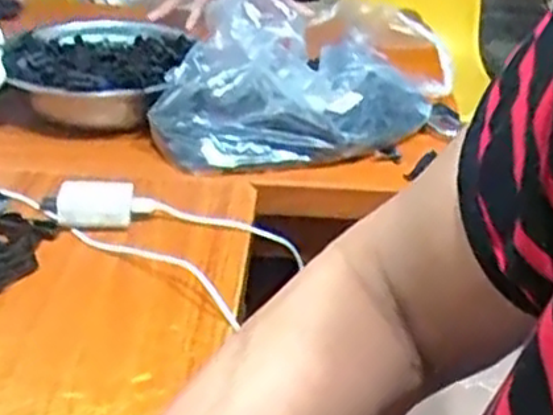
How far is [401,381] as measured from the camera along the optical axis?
352mm

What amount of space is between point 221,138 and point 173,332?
0.244 m

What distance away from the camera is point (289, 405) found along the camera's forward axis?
330mm

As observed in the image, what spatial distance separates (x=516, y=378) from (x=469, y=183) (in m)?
0.081

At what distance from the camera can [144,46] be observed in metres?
0.842

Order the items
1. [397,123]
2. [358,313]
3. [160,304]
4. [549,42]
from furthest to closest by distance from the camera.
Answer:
[397,123] > [160,304] > [358,313] > [549,42]

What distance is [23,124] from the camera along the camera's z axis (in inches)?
32.61

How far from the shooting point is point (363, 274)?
350 millimetres

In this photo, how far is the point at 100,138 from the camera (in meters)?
0.799

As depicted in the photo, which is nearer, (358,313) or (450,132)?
(358,313)

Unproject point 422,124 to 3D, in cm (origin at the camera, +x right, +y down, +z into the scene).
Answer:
(14.6, -8.2, 83.4)

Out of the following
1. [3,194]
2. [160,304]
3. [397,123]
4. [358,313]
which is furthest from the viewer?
[397,123]

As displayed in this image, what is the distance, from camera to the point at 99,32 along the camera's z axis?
955mm

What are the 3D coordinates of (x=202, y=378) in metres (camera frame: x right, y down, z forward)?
(-0.030, 0.069, 0.343)

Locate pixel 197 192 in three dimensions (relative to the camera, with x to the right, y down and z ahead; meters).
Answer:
(-0.069, -0.013, 0.738)

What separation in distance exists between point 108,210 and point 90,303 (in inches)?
3.96

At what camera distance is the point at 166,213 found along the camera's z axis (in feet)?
2.184

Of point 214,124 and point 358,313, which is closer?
point 358,313

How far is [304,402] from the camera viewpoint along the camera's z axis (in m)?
0.332

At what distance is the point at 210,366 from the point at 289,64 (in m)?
0.446

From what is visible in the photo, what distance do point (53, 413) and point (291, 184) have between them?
32.3 cm

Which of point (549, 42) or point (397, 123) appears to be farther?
point (397, 123)

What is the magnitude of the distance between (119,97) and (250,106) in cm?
12.8
